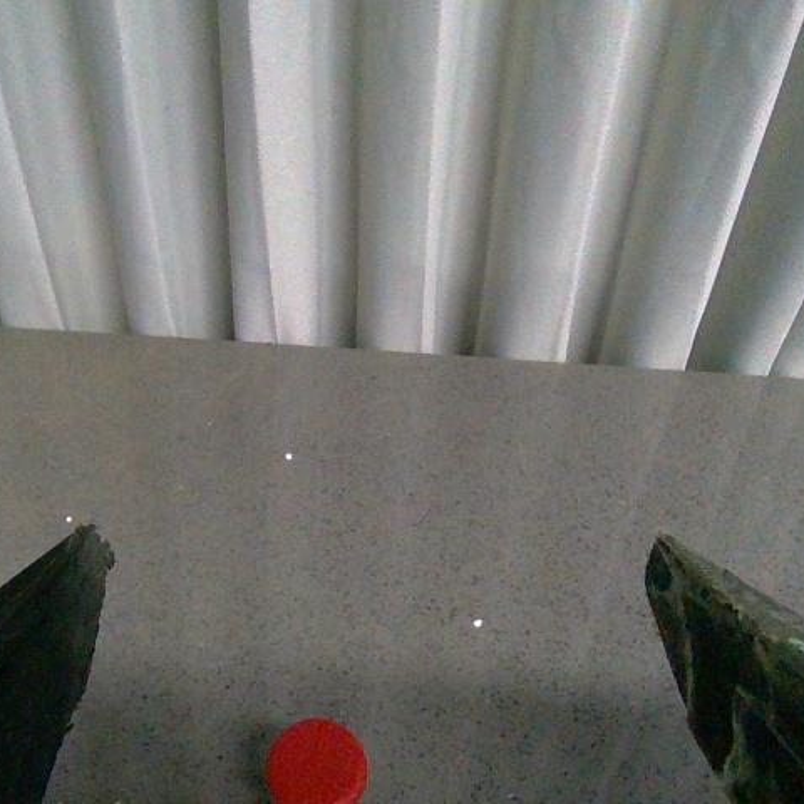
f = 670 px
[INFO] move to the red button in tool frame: 0.6 cm to the left, 16.6 cm down and 7.0 cm forward
